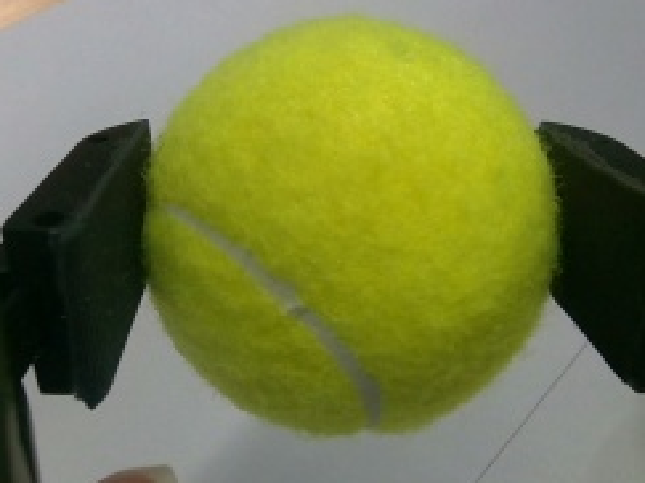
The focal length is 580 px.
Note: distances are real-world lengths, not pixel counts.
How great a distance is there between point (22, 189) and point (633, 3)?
370 millimetres

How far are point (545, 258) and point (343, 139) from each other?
40 millimetres

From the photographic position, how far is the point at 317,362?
3.36 inches

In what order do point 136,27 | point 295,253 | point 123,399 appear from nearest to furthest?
1. point 295,253
2. point 123,399
3. point 136,27

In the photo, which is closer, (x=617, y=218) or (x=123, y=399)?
(x=617, y=218)

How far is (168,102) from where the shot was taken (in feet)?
0.893

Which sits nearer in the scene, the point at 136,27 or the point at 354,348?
the point at 354,348

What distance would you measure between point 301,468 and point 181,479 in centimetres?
4.1

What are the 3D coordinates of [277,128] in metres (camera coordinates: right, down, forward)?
(-0.007, -0.016, 0.083)

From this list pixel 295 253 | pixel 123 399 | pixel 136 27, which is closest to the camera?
pixel 295 253

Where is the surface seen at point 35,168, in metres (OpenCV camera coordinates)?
(-0.126, -0.032, 0.247)

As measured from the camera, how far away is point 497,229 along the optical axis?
0.086m

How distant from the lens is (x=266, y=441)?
0.209 m

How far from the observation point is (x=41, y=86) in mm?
267

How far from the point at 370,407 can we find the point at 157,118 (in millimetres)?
214

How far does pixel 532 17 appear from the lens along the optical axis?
340mm

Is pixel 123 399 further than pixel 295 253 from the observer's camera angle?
Yes

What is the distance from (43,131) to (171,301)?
201 mm

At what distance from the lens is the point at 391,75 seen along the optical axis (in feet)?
0.282

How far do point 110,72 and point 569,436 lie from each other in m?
0.259

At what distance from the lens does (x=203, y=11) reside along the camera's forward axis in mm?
302

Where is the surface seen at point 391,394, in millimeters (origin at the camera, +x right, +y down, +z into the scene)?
(10, 23, 88)

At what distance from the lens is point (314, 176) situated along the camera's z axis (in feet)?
0.264
